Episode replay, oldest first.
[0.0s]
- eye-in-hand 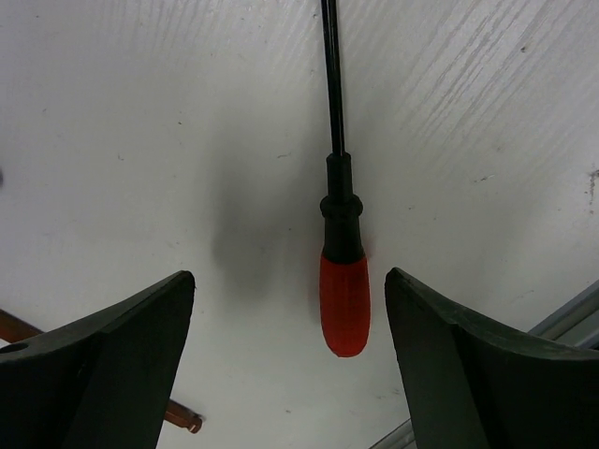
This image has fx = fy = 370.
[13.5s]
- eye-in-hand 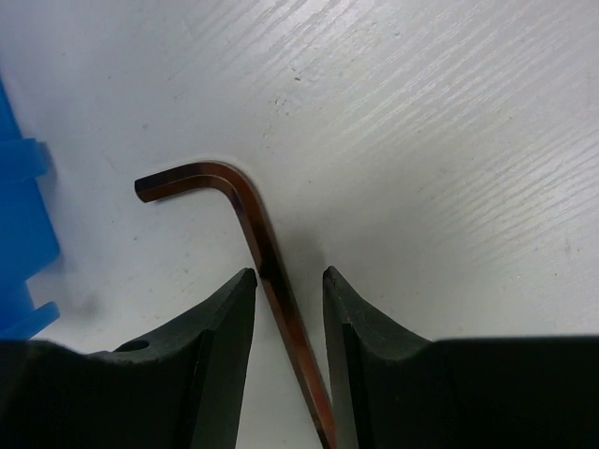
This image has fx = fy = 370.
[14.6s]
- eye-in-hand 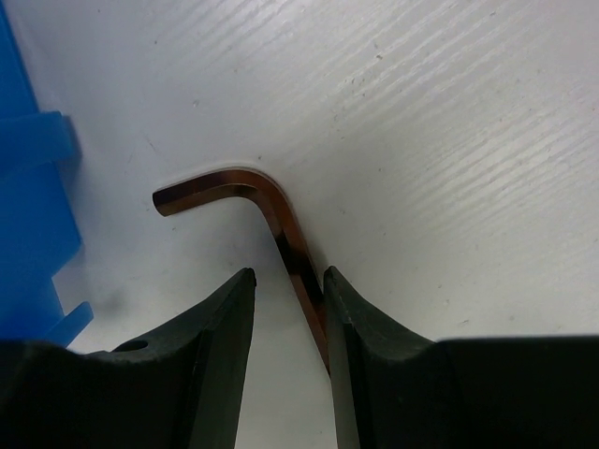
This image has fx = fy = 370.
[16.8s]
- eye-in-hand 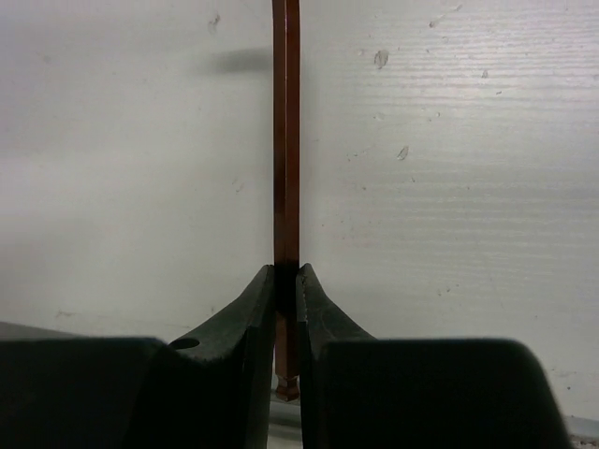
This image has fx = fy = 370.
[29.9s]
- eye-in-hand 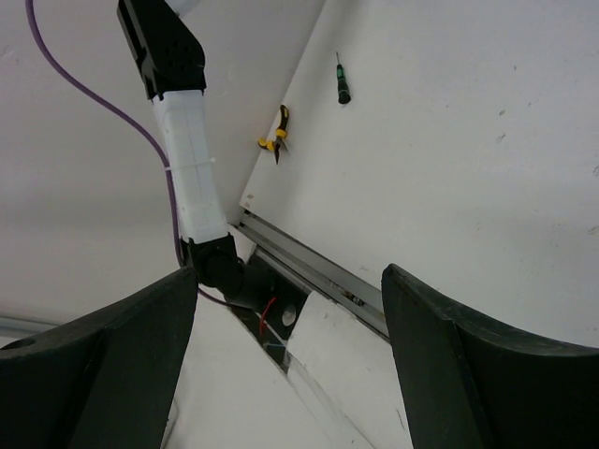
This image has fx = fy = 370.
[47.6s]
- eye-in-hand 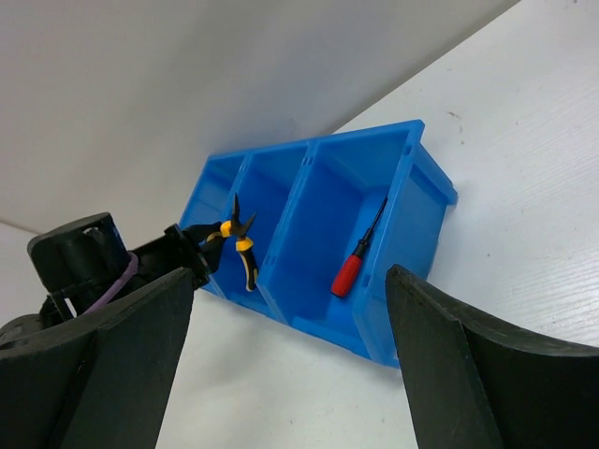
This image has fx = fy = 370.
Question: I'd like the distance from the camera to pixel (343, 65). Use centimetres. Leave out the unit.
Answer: 55

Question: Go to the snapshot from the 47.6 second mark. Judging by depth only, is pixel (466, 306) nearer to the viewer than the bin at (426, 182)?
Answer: Yes.

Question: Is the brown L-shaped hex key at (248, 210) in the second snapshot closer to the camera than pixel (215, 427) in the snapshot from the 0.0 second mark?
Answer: Yes.

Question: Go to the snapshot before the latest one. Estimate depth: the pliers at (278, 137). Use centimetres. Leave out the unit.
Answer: 71

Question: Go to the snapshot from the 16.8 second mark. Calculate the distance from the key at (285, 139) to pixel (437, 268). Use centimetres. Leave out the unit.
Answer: 9

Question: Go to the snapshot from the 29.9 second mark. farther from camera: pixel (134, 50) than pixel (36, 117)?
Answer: No.

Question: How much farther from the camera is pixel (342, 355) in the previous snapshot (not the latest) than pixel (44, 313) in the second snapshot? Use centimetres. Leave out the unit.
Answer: 26

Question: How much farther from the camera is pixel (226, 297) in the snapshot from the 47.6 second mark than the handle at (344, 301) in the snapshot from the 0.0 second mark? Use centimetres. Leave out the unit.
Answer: 41

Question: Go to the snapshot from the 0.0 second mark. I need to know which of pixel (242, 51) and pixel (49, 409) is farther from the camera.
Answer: pixel (242, 51)

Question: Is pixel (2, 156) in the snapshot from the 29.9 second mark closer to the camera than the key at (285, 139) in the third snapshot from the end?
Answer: No.

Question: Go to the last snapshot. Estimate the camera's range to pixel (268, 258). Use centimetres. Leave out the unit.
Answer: 44

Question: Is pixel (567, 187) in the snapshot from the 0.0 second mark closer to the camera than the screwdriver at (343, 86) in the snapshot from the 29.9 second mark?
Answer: Yes.

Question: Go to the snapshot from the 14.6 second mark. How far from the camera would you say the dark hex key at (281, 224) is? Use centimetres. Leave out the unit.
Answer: 15

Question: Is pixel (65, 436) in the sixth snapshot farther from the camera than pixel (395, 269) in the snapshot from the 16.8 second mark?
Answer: No.

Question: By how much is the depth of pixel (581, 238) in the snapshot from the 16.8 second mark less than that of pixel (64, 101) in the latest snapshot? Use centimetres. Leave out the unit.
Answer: 43

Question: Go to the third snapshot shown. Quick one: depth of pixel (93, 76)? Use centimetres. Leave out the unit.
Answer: 13

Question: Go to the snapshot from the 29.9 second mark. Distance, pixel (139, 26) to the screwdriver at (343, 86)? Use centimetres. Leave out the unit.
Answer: 30

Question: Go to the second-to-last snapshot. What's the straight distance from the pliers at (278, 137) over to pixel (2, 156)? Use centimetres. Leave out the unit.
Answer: 47

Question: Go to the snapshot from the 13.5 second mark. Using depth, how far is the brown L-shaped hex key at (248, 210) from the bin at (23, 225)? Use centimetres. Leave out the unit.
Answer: 10

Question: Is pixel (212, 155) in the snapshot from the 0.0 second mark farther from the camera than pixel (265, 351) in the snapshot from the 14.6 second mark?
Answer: No.

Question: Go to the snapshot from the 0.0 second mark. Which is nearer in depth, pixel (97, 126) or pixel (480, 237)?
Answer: pixel (97, 126)

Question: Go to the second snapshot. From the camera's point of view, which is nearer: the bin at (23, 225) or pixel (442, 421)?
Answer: pixel (442, 421)

